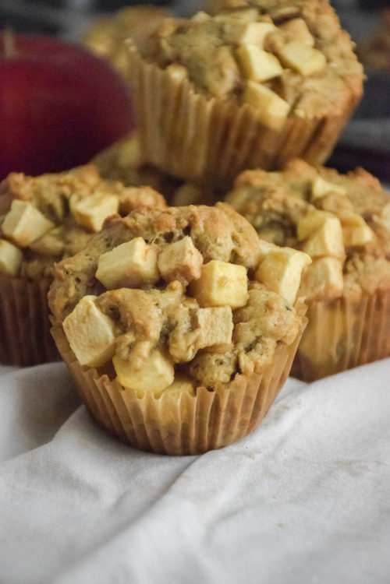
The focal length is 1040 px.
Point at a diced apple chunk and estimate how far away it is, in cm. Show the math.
Pixel: (90, 333)
Opposite edges: (81, 298), (98, 366)
Size in pixels = sqrt((98 - 81)^2 + (366 - 298)^2) = 70 px
Real size ≈ 1.9 cm
Depth = focal length * real size / size in pixels = 1040 * 1.9 / 70 = 28.2 cm
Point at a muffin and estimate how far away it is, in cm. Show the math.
Pixel: (177, 327)
Opposite edges: (74, 378), (308, 259)
Size in pixels = sqrt((308 - 74)^2 + (378 - 259)^2) = 263 px
Real size ≈ 7.4 cm
Depth = focal length * real size / size in pixels = 1040 * 7.4 / 263 = 29.3 cm
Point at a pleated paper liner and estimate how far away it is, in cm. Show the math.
Pixel: (185, 409)
Opposite edges: (86, 406), (274, 399)
Size in pixels = sqrt((274 - 86)^2 + (406 - 399)^2) = 188 px
Real size ≈ 5.4 cm
Depth = focal length * real size / size in pixels = 1040 * 5.4 / 188 = 29.9 cm
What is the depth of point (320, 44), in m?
0.376
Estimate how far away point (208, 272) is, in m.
0.293
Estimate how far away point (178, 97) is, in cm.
37.4
